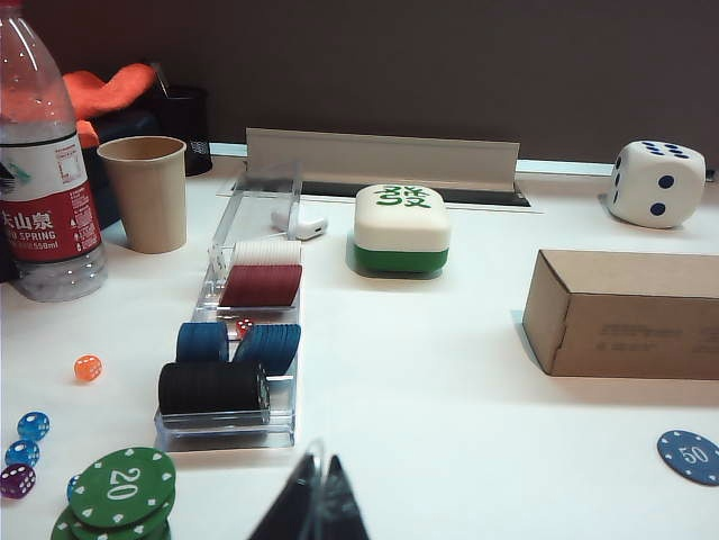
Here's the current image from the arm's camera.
Q: left or right for the box at (608, 314)
A: right
Q: Are my finger tips less than 8 centimetres off from the green chip at (126, 486)? Write 1 for yes and 0 for no.
A: 0
